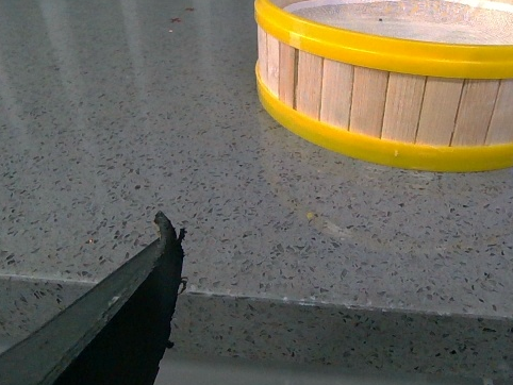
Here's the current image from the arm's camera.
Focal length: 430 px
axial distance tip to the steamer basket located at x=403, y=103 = 117 millimetres
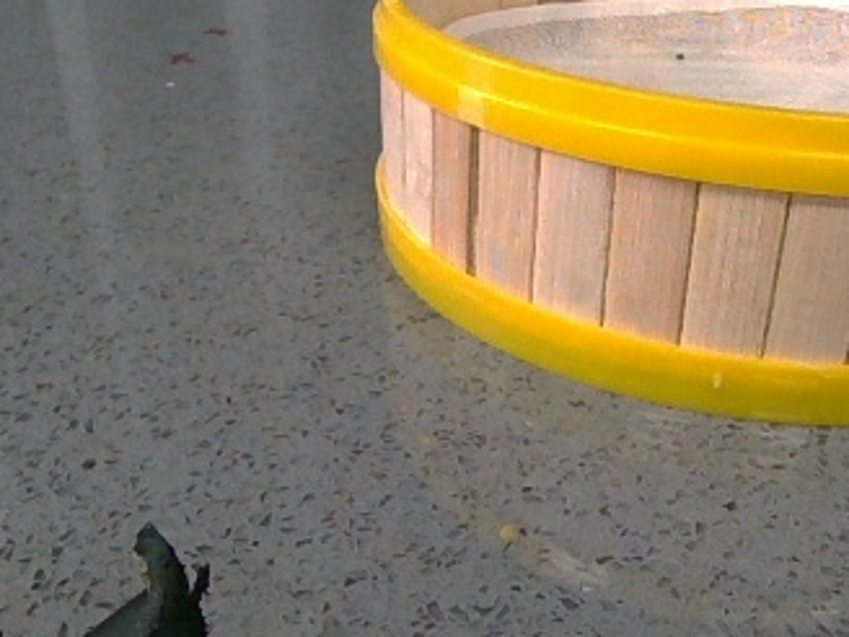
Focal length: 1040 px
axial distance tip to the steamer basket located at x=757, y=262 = 117 millimetres
